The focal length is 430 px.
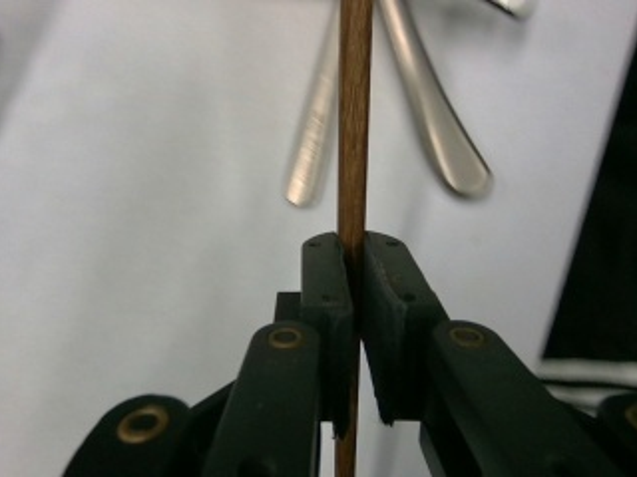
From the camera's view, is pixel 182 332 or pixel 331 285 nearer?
pixel 331 285

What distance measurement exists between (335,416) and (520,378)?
0.101ft

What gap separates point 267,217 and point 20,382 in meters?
0.12

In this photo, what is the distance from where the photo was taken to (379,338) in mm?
80

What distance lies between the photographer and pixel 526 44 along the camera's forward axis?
180 millimetres

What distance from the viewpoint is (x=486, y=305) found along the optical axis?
0.16 meters

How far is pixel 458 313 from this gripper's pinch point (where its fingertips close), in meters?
0.07

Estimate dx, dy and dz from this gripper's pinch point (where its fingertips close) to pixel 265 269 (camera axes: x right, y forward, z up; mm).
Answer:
(-29, 56, -4)

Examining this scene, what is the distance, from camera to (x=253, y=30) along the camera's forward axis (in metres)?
0.19

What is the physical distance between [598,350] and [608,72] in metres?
0.13

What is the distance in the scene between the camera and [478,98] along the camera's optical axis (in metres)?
0.18

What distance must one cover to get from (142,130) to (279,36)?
2.79 inches

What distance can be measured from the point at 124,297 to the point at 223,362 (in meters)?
0.05

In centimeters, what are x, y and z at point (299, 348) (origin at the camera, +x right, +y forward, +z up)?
(-0.3, 6.6, -1.7)

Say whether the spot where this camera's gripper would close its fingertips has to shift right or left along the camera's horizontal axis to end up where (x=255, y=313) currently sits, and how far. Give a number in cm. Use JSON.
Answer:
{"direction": "left", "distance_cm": 3.3}

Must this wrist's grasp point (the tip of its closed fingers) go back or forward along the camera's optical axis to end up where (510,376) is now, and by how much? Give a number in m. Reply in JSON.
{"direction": "back", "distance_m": 0.054}

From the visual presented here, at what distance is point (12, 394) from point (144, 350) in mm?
54

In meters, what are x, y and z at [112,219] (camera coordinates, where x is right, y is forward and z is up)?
(-0.084, 0.175, 0.008)

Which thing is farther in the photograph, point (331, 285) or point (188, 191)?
point (188, 191)

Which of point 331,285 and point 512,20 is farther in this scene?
point 512,20

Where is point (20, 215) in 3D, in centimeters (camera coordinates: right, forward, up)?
(-12.4, 17.7, 1.0)

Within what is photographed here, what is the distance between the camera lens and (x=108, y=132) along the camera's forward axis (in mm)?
182

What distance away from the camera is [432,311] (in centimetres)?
7.3

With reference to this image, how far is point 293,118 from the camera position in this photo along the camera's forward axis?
0.587ft

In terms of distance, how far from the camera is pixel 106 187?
0.18 meters
